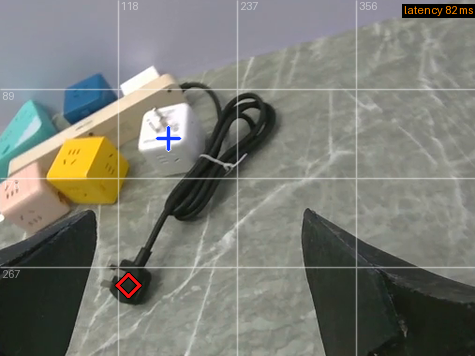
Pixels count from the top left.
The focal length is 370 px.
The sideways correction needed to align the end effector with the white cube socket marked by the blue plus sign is 4 cm to the left.
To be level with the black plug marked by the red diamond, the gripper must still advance 6 cm.
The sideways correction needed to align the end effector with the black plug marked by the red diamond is 7 cm to the left.
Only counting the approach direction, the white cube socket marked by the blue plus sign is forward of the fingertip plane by 19 cm.
